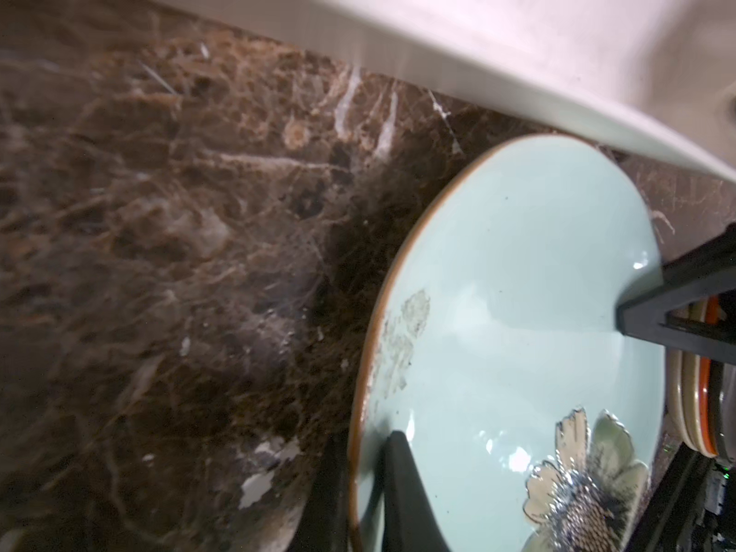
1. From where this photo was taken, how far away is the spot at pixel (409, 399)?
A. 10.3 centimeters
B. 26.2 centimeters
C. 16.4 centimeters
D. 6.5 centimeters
A. 10.3 centimeters
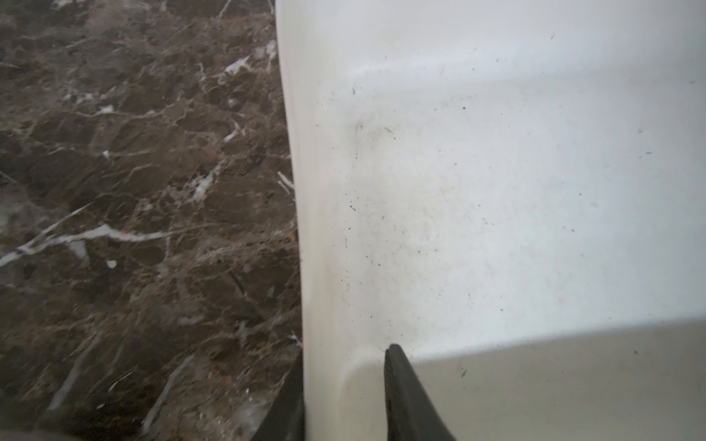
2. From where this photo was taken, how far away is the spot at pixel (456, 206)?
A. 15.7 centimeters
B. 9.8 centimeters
A. 15.7 centimeters
